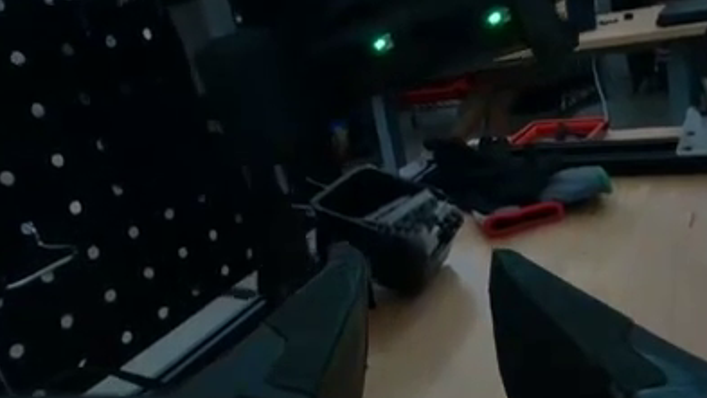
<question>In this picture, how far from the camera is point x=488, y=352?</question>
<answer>39.2 cm</answer>
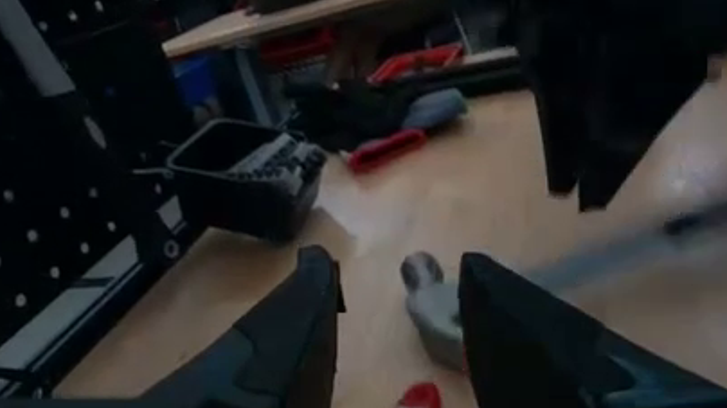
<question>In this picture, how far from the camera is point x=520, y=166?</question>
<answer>48.0 cm</answer>
